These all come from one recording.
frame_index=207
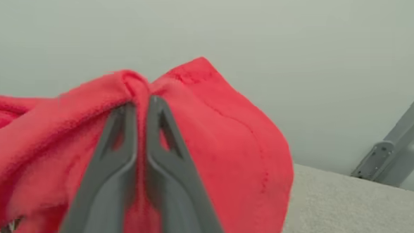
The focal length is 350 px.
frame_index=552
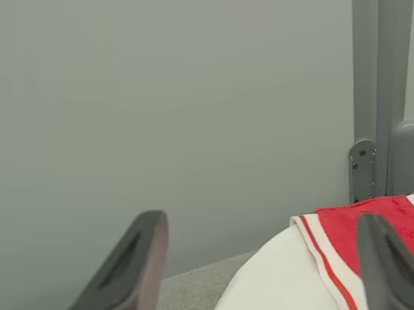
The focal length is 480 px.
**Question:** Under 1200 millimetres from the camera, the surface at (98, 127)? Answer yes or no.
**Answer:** Yes

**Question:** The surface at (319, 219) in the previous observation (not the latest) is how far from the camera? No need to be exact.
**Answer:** 421 millimetres

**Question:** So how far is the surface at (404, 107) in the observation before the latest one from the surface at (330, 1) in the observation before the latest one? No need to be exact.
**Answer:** 272 millimetres

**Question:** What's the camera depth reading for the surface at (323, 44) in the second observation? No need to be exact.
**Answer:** 517 millimetres

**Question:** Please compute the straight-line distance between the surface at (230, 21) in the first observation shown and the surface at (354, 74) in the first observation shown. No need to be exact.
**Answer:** 247 millimetres

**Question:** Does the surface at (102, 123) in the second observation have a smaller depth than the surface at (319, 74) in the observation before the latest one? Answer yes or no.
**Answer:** Yes

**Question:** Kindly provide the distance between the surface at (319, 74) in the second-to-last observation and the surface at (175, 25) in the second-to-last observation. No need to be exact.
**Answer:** 281 millimetres

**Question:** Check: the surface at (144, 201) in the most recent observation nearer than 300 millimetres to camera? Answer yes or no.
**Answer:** No

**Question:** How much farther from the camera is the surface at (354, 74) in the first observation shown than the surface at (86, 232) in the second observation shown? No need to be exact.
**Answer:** 109 millimetres

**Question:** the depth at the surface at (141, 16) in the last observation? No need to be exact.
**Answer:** 469 millimetres

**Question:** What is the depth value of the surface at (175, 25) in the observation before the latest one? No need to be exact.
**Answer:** 642 millimetres

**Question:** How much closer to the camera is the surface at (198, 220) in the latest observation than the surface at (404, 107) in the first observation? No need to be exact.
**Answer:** 130 millimetres

